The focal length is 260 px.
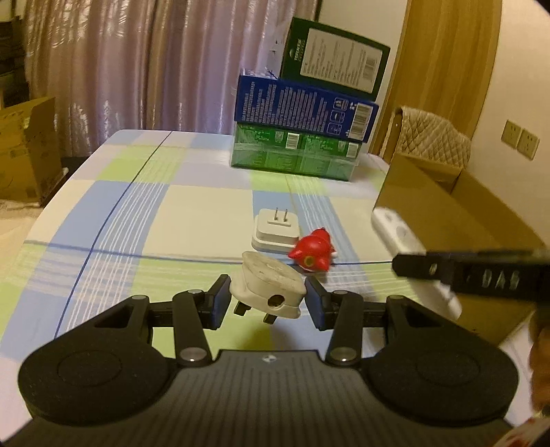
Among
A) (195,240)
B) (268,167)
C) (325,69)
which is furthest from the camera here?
(268,167)

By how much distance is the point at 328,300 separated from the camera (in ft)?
0.344

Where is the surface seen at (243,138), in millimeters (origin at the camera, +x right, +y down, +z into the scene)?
(-48, -153, 474)

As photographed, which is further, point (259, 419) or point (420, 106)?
point (420, 106)

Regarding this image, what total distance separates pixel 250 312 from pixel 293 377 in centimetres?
21.2

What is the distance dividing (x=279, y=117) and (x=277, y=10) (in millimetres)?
1103

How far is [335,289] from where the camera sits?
0.300 meters

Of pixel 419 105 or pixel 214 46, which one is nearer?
pixel 419 105

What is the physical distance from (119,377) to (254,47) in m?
1.477

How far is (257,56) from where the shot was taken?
1198mm

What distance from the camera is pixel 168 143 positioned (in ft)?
1.833

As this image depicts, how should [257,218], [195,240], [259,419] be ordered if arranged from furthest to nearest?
1. [257,218]
2. [195,240]
3. [259,419]

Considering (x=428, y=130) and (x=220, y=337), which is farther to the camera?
(x=428, y=130)

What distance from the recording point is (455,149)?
0.722 meters

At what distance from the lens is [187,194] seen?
0.408 m

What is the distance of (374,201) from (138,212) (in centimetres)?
44.3

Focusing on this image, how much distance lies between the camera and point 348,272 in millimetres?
327

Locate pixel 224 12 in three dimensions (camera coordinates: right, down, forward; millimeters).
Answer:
(-234, -1096, 1025)

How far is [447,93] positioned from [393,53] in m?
0.259

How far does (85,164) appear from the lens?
423mm

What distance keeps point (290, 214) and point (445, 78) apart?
2.561ft

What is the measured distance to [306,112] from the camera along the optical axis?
45.3 centimetres

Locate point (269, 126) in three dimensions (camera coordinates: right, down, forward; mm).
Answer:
(1, -176, 466)
